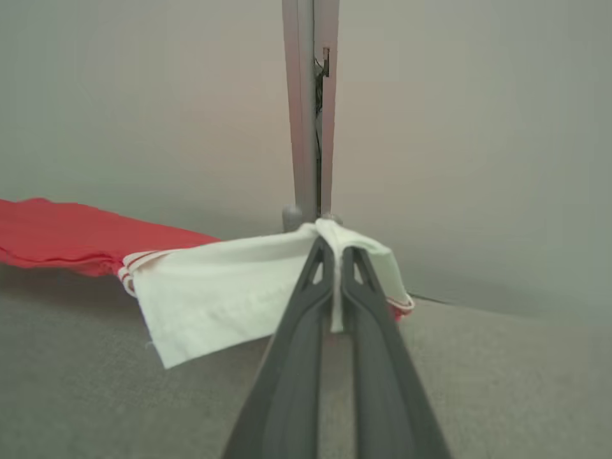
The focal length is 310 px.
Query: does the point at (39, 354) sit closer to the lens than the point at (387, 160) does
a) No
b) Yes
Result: b)
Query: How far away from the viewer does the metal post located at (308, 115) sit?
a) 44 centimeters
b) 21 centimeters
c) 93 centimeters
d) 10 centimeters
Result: a)
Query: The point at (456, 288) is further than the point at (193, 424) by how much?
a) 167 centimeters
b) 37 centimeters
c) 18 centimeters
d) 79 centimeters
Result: b)
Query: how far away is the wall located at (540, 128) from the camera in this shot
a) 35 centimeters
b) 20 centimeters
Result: a)
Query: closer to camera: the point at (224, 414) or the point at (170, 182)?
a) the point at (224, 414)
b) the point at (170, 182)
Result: a)
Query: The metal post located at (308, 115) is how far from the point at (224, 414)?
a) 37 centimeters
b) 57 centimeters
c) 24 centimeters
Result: a)
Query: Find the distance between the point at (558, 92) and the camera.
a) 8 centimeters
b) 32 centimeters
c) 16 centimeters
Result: b)
